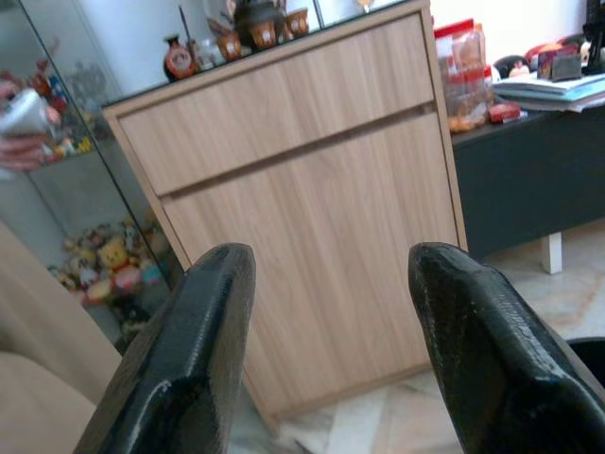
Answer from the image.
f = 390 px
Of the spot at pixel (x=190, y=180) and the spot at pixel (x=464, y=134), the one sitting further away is the spot at pixel (x=464, y=134).
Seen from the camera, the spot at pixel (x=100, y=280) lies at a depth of 107cm.
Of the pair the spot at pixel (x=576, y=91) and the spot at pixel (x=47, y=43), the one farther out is the spot at pixel (x=47, y=43).
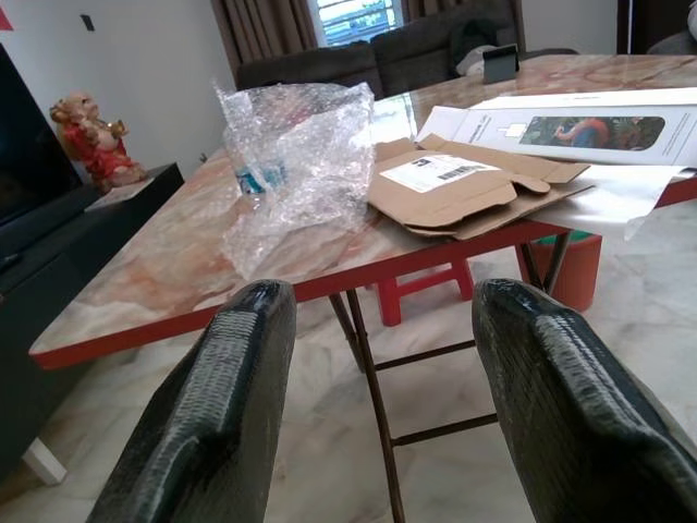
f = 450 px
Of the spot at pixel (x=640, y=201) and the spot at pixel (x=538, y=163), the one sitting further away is the spot at pixel (x=538, y=163).
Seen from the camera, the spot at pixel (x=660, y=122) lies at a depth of 37cm.
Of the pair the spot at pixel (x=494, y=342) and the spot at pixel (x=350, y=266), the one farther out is the spot at pixel (x=350, y=266).
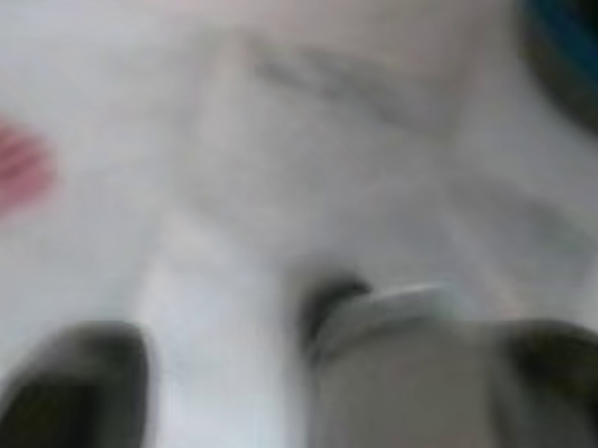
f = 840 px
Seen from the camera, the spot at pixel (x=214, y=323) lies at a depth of 63cm.
